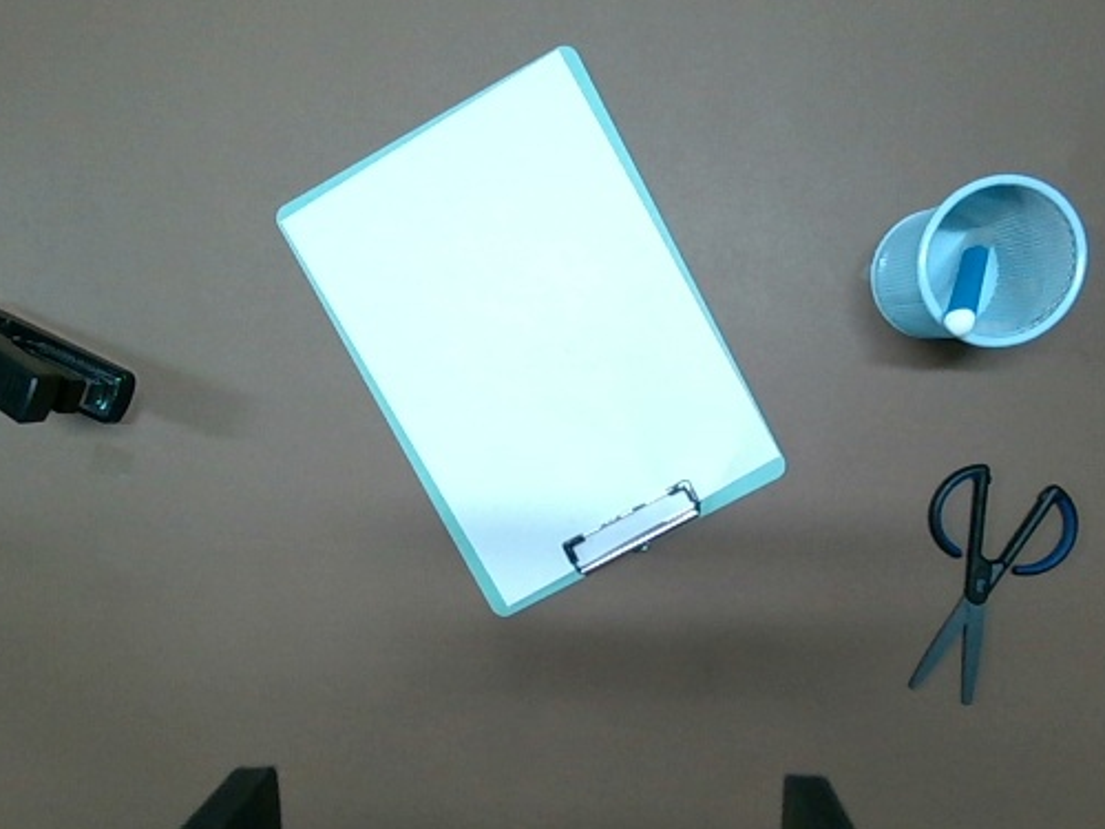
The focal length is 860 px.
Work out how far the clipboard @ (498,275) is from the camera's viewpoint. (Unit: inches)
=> 22.0 in.
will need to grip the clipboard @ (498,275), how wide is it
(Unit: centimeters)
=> 22.0 cm.
